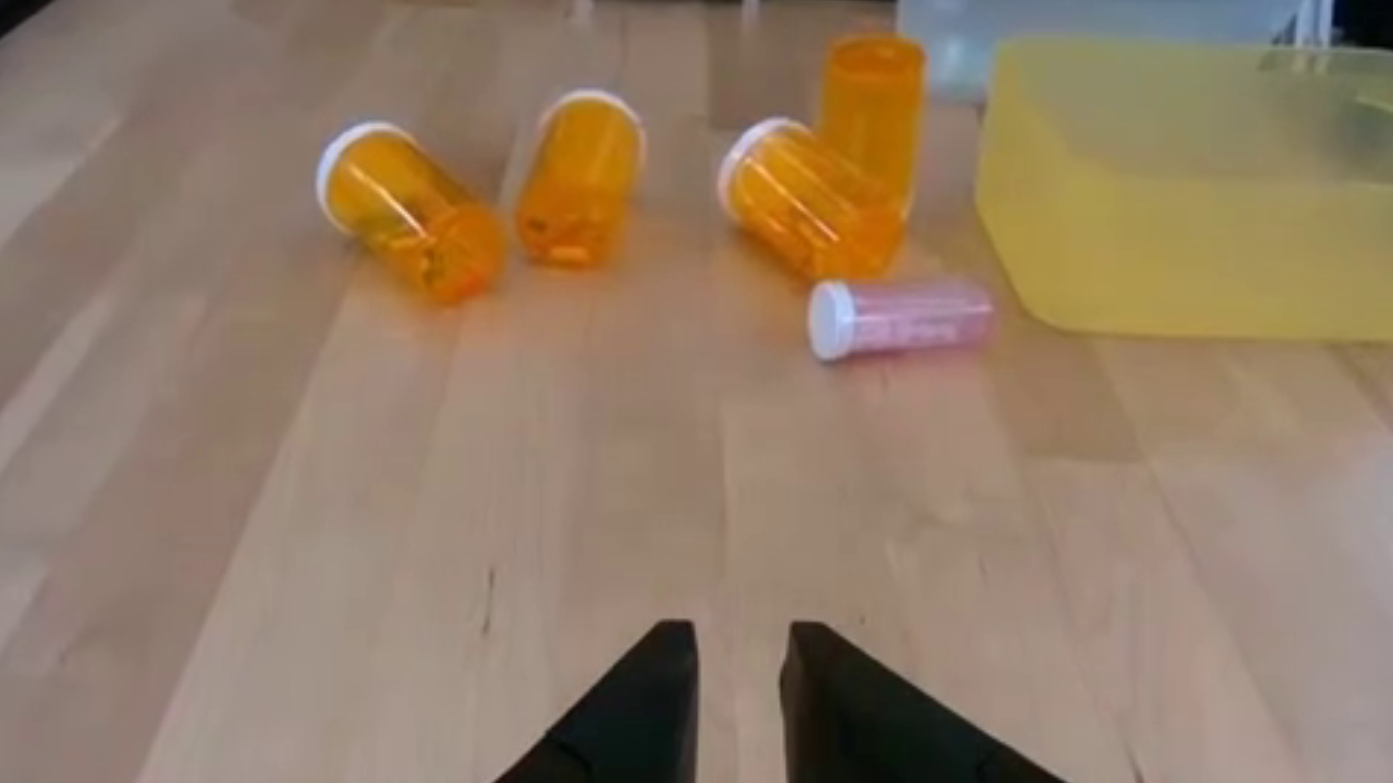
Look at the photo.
the orange bottle at [397, 203] length estimate: 79 mm
the yellow bin range from camera: 314 mm
viewer distance to the pink bottle at [919, 315]: 340 mm
lens-to-orange bottle at [397, 203] distance: 347 mm
